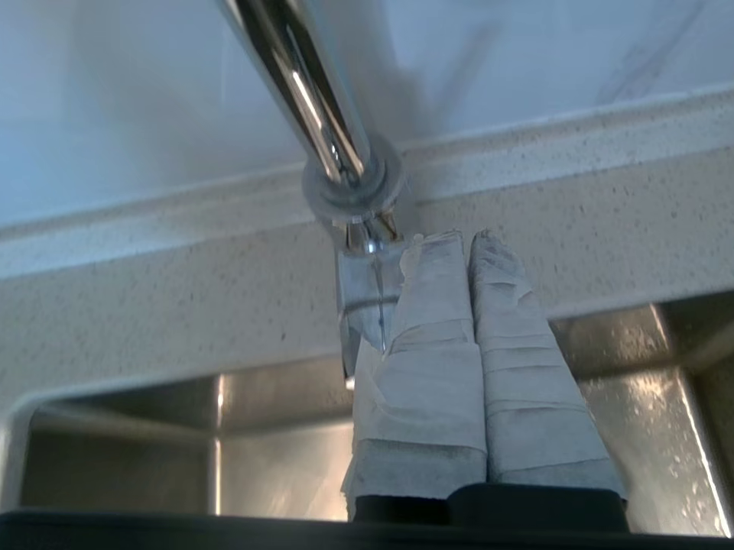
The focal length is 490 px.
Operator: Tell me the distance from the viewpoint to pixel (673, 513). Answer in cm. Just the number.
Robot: 39.0
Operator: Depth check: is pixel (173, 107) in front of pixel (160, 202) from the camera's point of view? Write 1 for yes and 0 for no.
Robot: 1
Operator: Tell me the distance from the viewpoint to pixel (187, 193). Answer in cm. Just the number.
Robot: 28.6
